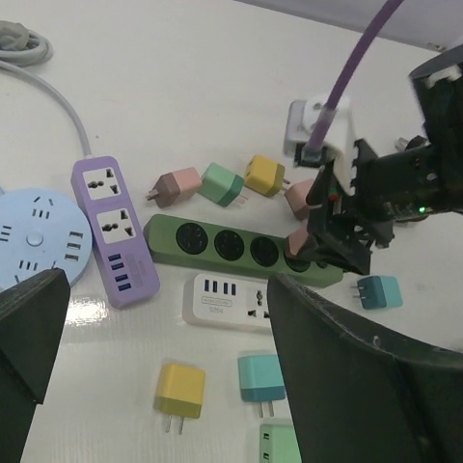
- To crop the yellow plug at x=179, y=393 out of the photo while keeping the white power strip, which edge should you trim from: top or bottom?
[a] bottom [b] top
- [a]
- Without any mirroring error, which side of the gripper does the white power strip show up on in the camera image, left or right?
[a] left [b] right
- [b]
